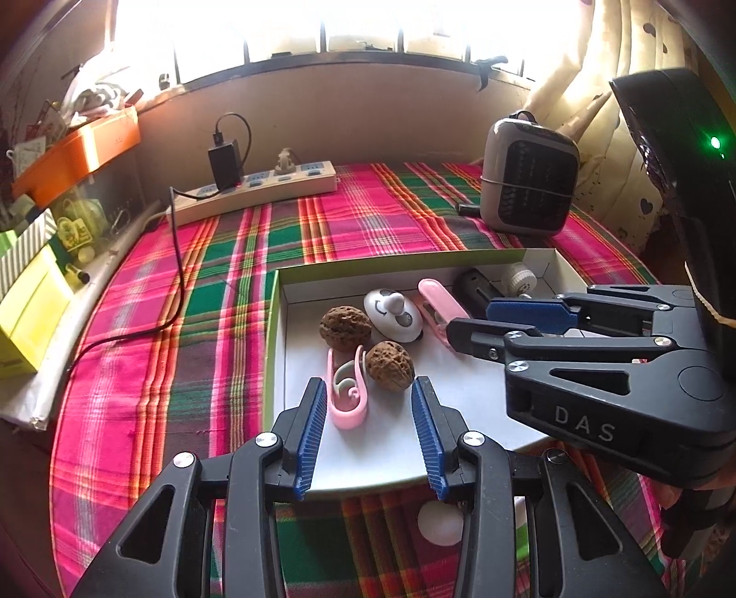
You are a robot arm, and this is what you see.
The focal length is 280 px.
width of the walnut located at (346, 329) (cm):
2.9
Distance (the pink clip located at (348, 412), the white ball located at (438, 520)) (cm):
7.0
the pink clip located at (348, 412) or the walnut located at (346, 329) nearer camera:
pink clip
